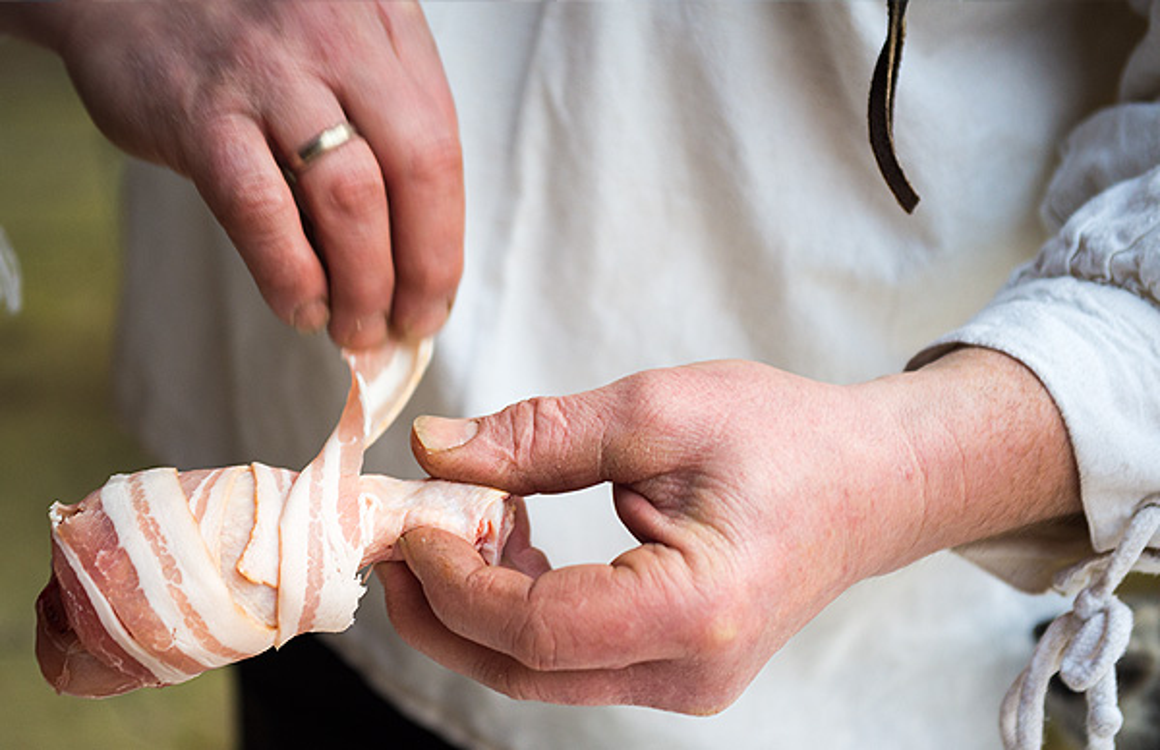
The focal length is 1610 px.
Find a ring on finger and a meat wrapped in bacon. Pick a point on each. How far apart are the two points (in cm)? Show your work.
Ring on finger: pixel (321, 145), depth: about 45.1 cm
Meat wrapped in bacon: pixel (238, 551), depth: about 43.8 cm
Offset in the image plane: about 11.4 cm
Depth offset = 45.1 - 43.8 = 1.3 cm
Total distance = sqrt(offset in the image plane^2 + depth offset^2) = sqrt(11.4^2 + 1.3^2) = 11.5 cm
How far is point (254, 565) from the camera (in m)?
0.436
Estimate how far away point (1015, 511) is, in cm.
47.3
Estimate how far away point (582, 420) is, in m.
0.433
